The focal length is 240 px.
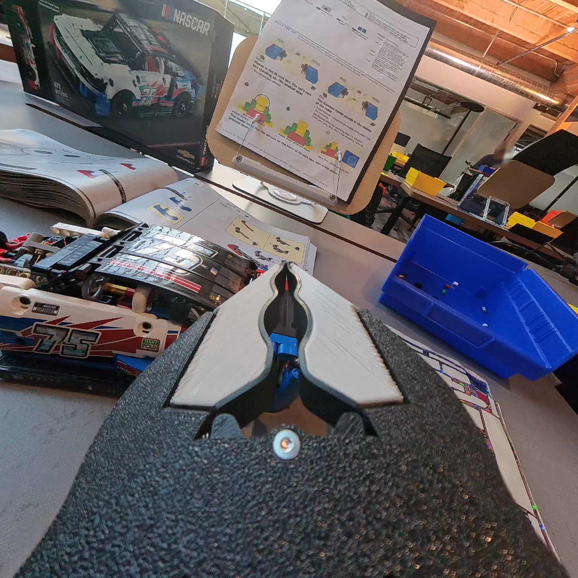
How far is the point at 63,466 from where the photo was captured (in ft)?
0.407

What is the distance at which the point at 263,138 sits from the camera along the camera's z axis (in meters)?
0.462

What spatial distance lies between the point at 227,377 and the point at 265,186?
24.19 inches

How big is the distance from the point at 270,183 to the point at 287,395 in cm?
41.5

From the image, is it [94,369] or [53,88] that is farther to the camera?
[53,88]

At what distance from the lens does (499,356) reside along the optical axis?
300 mm

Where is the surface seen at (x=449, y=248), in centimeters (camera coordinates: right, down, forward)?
(34.0, -8.6, 51.3)

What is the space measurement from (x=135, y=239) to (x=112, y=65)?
587 millimetres

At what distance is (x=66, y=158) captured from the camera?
347 mm

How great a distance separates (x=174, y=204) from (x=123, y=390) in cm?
25.2

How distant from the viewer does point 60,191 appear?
0.829ft

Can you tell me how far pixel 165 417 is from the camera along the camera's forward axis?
0.197ft

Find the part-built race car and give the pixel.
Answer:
(94,300)

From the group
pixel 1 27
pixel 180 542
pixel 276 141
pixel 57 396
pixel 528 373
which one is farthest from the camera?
pixel 1 27

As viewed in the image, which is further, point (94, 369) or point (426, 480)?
point (94, 369)

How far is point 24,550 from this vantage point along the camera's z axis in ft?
0.333

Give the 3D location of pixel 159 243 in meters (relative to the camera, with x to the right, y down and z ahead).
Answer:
(-0.095, -0.033, 0.177)

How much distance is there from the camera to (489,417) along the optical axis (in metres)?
0.252
